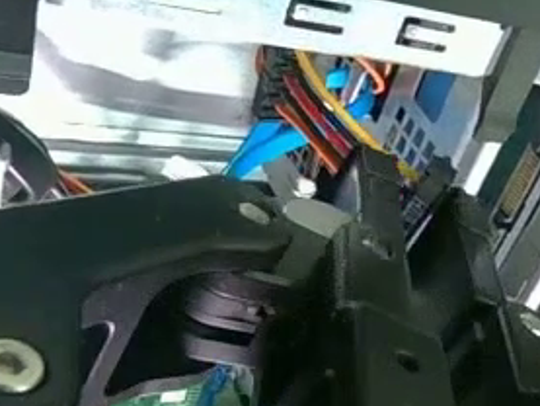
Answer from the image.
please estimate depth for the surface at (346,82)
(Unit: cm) 24.1 cm
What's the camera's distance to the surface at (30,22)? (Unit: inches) 4.7 in
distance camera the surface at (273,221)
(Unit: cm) 12.0 cm
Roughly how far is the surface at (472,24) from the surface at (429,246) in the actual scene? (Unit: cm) 4.3 cm
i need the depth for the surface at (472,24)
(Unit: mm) 143 mm
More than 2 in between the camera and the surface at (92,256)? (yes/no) yes
